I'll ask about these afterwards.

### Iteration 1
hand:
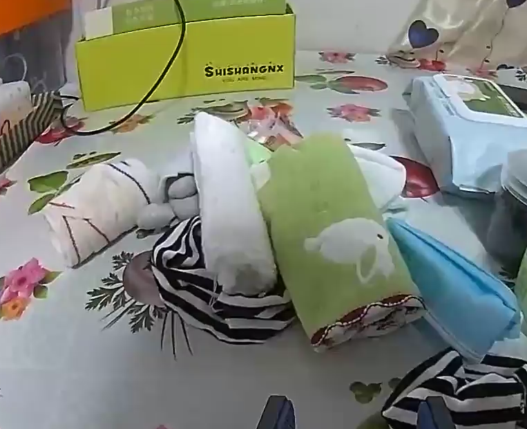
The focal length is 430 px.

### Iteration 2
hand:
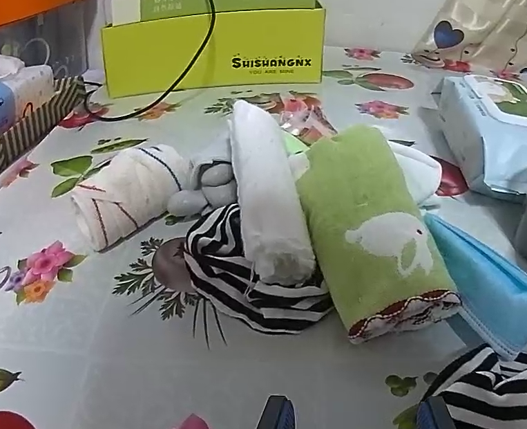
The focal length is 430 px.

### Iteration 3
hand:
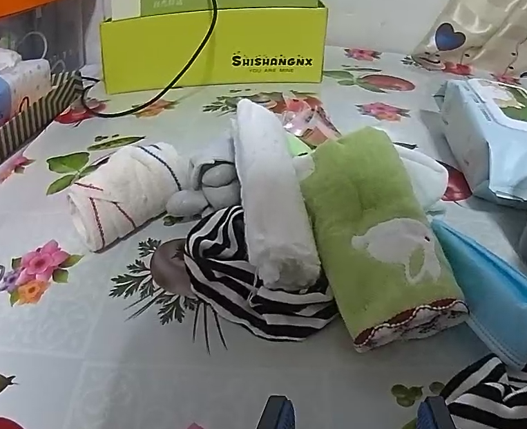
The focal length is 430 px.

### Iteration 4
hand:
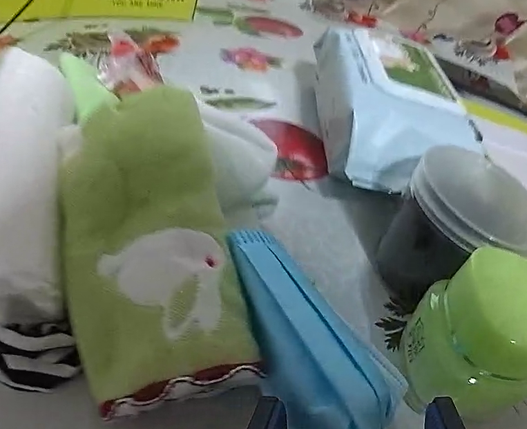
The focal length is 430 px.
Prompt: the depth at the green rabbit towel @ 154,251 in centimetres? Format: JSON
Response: {"estimate_cm": 13.1}

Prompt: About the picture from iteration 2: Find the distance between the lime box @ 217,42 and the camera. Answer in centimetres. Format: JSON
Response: {"estimate_cm": 48.6}

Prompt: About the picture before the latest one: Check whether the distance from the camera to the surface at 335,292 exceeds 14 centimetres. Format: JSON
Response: {"estimate": true}

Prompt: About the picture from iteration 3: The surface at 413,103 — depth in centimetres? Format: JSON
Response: {"estimate_cm": 46.4}

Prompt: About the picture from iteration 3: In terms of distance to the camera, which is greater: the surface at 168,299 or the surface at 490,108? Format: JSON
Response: {"estimate": "surface at 490,108"}

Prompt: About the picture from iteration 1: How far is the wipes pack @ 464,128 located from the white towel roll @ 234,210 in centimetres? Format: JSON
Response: {"estimate_cm": 17.9}

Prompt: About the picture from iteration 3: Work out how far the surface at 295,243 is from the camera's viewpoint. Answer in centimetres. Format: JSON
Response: {"estimate_cm": 18.7}

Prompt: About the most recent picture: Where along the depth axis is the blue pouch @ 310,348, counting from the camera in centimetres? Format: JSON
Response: {"estimate_cm": 12.1}

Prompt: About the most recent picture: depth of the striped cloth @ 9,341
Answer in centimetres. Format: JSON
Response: {"estimate_cm": 12.2}

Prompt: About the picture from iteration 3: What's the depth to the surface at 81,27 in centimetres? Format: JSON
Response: {"estimate_cm": 63.8}

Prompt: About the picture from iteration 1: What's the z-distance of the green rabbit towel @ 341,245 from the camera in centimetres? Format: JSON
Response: {"estimate_cm": 19.5}

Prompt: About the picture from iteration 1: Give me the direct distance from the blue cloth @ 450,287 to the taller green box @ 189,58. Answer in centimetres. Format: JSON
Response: {"estimate_cm": 42.6}

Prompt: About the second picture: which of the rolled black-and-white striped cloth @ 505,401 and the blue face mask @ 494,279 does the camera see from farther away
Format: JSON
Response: {"estimate": "blue face mask"}

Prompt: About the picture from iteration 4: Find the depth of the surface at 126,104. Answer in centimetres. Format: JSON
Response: {"estimate_cm": 14.9}

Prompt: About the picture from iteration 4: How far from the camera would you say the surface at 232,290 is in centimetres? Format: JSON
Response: {"estimate_cm": 13.4}

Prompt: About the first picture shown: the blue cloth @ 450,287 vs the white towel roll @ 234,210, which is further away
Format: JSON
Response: {"estimate": "white towel roll"}

